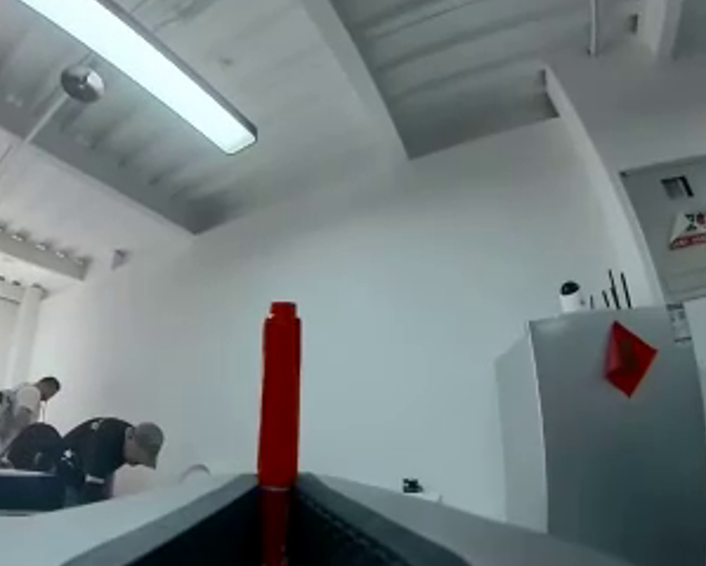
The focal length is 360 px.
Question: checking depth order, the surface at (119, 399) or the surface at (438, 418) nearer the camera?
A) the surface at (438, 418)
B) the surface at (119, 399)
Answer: A

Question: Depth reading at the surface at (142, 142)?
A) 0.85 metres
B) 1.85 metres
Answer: B

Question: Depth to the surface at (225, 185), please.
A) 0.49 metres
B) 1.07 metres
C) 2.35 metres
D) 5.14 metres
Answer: C

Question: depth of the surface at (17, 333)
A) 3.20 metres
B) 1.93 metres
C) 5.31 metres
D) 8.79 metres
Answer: A

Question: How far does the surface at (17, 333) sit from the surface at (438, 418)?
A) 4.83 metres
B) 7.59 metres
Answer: A

